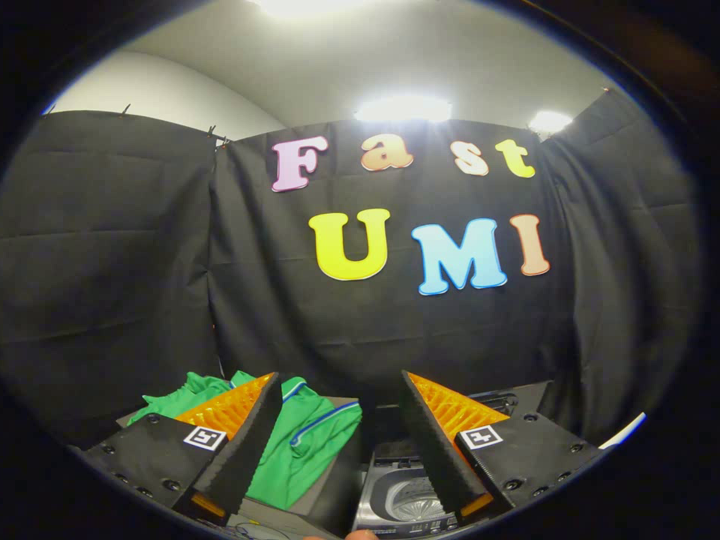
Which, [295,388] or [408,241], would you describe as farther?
[408,241]

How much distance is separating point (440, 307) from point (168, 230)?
1.12 metres

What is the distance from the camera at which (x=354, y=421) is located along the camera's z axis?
0.974 feet

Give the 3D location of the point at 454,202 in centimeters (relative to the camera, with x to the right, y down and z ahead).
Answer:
(39.0, -31.9, 93.0)

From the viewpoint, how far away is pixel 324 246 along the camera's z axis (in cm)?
97.2

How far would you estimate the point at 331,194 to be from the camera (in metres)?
1.00

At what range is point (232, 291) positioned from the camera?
0.91 m

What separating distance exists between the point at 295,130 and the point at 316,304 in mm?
989

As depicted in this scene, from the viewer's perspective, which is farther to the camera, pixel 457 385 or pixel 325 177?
pixel 325 177

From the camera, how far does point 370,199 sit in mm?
979

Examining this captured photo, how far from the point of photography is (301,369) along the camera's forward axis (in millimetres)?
909

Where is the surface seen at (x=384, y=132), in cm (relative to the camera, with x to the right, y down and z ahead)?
(12.6, -75.4, 99.7)

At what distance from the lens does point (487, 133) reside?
0.95m

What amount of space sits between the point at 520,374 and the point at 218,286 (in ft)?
4.56

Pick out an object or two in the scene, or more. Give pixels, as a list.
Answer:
- open washing machine [409,499]

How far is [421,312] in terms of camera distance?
90.1 centimetres

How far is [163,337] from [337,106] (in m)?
2.45
